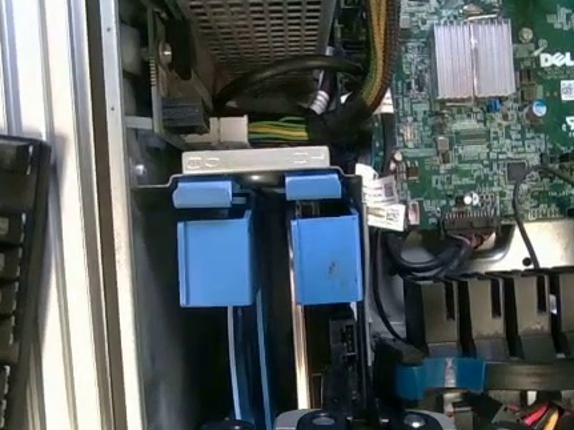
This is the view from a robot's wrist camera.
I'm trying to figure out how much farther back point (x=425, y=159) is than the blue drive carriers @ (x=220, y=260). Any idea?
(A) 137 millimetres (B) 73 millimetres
A
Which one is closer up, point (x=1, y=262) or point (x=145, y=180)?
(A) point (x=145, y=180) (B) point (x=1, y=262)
A
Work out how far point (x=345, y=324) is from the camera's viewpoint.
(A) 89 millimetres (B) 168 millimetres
B
